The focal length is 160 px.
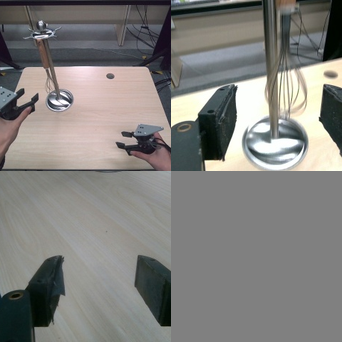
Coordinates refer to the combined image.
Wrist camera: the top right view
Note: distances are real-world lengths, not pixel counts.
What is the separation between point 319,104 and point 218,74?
1.562 meters

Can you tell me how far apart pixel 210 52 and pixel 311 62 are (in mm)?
1412

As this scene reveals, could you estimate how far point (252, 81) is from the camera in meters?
0.586

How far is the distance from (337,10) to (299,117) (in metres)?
1.278

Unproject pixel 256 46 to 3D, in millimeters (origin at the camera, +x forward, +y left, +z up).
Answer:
(2491, -3, 599)

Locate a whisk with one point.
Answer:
(292, 83)

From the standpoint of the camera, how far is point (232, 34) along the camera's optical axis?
1.567 m

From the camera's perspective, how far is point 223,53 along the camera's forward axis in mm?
2355

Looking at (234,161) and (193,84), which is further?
(193,84)

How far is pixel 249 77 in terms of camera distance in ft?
5.925

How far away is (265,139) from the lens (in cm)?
37.1

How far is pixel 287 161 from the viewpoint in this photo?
1.062ft

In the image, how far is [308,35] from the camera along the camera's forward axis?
6.160ft

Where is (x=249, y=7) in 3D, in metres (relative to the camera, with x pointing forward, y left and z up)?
(1.104, 0.050, 0.533)

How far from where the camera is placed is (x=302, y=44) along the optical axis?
2.007 metres

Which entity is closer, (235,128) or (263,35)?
(235,128)

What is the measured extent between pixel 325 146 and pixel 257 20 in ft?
4.713

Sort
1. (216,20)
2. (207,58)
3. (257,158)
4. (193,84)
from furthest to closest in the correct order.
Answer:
(207,58), (193,84), (216,20), (257,158)
